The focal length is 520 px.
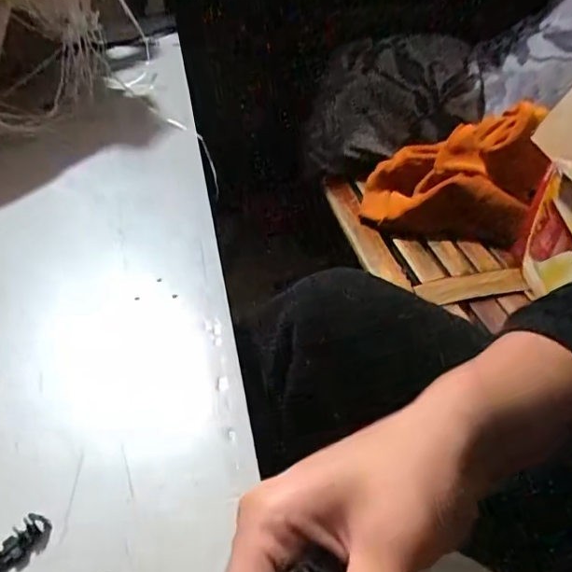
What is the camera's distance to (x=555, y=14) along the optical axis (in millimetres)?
956

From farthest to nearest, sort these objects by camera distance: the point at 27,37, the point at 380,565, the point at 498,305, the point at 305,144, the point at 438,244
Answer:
the point at 305,144 > the point at 438,244 > the point at 498,305 > the point at 27,37 > the point at 380,565

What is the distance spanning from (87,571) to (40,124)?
49.6 cm

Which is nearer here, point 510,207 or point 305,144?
point 510,207

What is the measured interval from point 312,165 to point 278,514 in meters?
0.889

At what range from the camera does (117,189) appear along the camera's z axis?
516mm

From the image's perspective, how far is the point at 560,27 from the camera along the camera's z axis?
3.097ft

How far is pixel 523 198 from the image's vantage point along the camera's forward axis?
0.846m

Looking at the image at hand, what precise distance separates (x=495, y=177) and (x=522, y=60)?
0.261 metres

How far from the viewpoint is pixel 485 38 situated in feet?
3.160

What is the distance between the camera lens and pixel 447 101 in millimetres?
983

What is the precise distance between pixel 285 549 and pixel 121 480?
5.26 inches

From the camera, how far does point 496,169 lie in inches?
32.47

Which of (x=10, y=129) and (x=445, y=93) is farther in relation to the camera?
(x=445, y=93)

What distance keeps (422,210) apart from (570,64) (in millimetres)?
363

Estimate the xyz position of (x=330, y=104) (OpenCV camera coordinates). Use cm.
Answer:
(7.2, -29.2, 86.6)

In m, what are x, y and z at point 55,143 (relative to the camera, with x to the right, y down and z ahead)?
(-0.263, -0.162, 0.603)

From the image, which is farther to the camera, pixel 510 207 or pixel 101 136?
pixel 510 207

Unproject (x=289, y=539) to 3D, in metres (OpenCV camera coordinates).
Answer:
(0.001, 0.083, 0.166)

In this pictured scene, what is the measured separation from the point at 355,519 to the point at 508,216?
78.4 centimetres

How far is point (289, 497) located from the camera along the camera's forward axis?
17.5 cm

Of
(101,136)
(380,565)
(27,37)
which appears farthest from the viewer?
(101,136)

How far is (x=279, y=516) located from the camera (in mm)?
169
